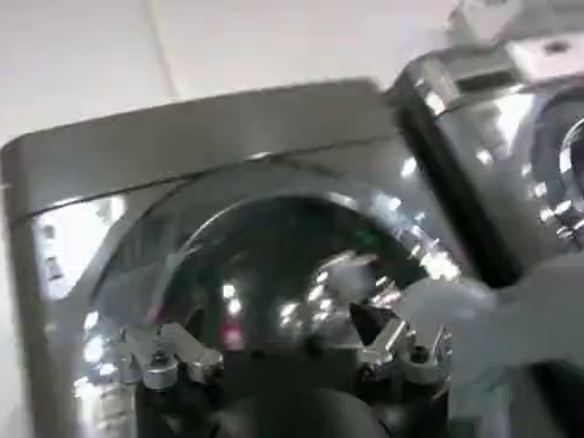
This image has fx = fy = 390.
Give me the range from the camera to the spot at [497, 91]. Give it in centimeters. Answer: around 82.9 cm
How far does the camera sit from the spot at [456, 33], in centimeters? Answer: around 223.0 cm
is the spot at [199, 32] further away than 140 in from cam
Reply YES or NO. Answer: NO
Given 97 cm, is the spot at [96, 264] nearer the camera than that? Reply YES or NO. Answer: YES
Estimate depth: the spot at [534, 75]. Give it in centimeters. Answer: around 87.8 cm
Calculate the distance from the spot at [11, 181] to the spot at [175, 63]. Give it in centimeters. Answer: around 128.2 cm
